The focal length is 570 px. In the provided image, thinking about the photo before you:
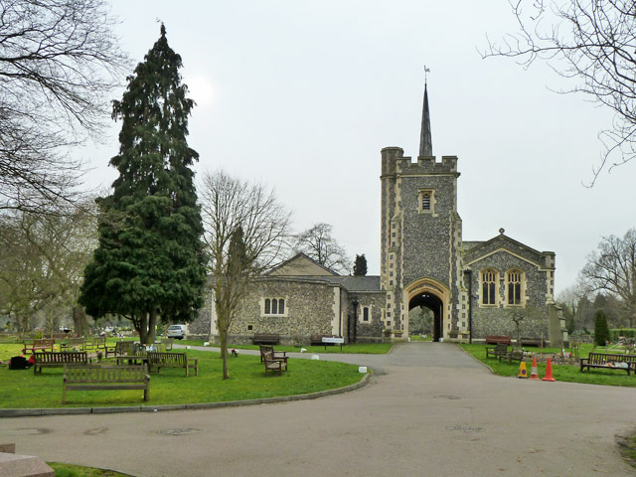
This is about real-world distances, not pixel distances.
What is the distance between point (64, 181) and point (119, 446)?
252 inches

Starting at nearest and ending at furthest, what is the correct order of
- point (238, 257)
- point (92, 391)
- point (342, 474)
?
point (342, 474) → point (92, 391) → point (238, 257)

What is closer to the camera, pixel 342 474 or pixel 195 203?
pixel 342 474

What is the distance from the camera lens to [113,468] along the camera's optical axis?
712 centimetres

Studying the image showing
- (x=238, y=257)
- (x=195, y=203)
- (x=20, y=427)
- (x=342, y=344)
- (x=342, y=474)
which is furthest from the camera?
(x=342, y=344)

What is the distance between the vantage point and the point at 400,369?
2259 centimetres

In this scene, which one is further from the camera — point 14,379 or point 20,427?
point 14,379

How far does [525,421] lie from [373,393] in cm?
527

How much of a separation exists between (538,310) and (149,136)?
28451 mm

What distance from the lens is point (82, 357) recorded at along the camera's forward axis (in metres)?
18.8

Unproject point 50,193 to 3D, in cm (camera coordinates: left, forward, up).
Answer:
(584, 1242, 99)

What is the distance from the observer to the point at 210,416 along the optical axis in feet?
37.6

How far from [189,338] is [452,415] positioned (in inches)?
1381

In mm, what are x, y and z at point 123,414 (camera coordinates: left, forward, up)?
(4045, 11852, -3673)

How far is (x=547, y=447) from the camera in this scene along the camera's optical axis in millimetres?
8586

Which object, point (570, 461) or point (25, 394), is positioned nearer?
point (570, 461)

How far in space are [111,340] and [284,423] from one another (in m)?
38.8

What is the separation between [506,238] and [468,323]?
270 inches

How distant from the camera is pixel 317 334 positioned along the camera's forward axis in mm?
38312

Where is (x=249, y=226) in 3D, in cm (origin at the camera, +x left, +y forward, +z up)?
(308, 2572, 56)

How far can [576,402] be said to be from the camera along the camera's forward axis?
1378cm

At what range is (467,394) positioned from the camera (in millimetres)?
15227

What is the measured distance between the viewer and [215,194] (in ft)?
88.6
